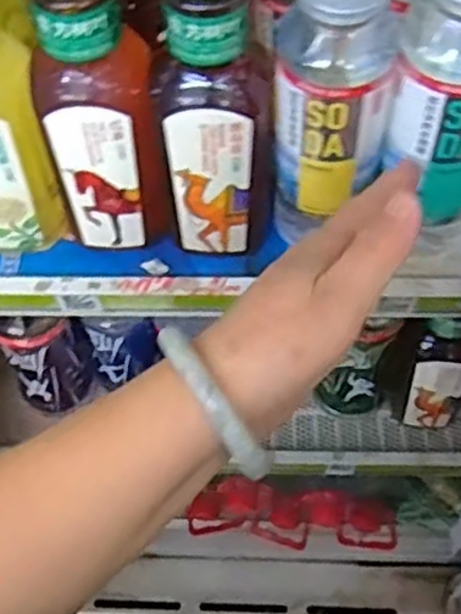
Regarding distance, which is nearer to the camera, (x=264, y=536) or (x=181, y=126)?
(x=181, y=126)

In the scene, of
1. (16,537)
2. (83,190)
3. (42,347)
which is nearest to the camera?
(16,537)

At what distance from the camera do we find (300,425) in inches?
30.26

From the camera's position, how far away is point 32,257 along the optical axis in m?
0.500

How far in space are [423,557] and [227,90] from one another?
2.207 ft

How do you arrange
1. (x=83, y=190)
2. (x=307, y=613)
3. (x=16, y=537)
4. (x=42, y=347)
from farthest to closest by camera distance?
(x=307, y=613)
(x=42, y=347)
(x=83, y=190)
(x=16, y=537)

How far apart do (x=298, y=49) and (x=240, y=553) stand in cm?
68.7

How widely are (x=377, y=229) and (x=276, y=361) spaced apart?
6.7cm

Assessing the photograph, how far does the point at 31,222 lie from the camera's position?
47.4 cm

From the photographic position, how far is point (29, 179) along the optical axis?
45.9cm

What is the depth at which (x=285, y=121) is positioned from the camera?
0.396 m

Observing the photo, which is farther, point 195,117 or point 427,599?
point 427,599

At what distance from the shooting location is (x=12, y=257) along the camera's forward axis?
0.501 meters

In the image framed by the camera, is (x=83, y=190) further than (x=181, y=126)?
Yes

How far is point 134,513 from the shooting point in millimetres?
312

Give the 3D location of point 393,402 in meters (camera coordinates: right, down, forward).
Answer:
(0.148, 0.087, 0.742)

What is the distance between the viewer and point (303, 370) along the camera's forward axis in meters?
0.314

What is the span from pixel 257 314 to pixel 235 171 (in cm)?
12.7

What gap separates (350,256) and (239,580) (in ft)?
2.278

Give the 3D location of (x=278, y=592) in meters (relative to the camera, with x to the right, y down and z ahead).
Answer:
(0.054, 0.323, 0.924)

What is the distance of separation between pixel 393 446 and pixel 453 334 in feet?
0.525

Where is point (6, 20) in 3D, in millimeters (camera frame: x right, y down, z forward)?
(-129, -166, 447)

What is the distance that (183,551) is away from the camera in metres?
0.933
